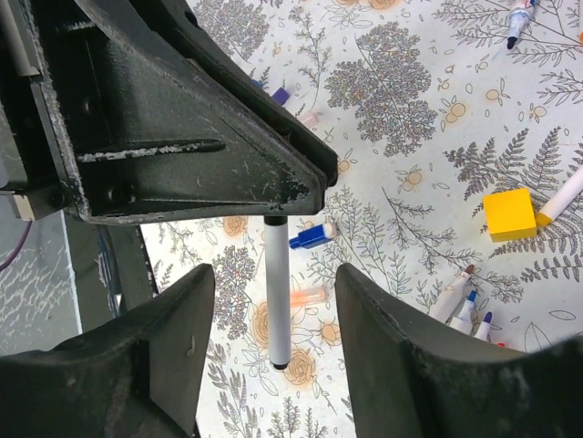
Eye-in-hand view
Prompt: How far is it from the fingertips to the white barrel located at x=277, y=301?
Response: About 1.4 centimetres.

